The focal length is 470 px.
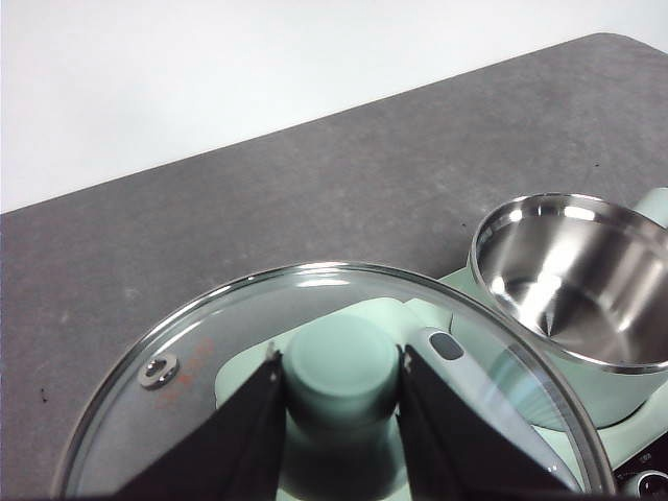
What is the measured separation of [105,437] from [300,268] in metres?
0.09

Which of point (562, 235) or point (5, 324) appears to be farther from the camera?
point (5, 324)

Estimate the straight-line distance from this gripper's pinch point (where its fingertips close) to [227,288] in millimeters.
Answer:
76

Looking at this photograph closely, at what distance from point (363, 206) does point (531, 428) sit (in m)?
0.44

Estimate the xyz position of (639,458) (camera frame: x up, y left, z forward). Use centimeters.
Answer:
(-14.0, -20.0, 32.0)

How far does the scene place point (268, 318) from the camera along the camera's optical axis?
181mm

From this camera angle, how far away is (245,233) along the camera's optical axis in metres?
0.55

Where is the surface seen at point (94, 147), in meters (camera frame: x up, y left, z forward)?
(0.126, 0.302, 0.582)

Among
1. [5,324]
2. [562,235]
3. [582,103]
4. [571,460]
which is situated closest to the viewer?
[571,460]

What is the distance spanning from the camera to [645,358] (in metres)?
0.34

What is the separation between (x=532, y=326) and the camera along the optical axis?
0.40 meters

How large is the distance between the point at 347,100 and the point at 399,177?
18.4cm

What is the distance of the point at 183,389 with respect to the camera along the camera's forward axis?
160 mm

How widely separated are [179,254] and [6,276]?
178 millimetres

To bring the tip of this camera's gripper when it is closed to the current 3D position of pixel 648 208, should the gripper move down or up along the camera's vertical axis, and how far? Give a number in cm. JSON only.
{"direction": "up", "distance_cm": 6.6}

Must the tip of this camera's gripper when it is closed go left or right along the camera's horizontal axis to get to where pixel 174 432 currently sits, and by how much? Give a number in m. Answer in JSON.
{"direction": "left", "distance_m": 0.055}

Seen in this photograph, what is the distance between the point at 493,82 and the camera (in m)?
0.78

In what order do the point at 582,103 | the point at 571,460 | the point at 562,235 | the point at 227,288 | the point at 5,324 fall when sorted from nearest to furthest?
1. the point at 571,460
2. the point at 227,288
3. the point at 562,235
4. the point at 5,324
5. the point at 582,103

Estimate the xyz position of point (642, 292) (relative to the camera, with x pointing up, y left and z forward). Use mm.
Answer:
(-31, -226, 359)

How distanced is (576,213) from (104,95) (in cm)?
51.3

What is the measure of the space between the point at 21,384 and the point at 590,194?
64.6cm

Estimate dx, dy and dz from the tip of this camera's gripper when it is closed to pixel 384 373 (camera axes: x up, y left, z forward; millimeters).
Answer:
(1, -9, -13)

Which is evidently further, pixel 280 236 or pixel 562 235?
pixel 280 236

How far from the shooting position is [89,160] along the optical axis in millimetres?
589

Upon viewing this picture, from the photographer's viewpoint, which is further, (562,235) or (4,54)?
(4,54)

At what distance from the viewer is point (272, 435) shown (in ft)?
0.31

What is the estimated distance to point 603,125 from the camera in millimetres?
694
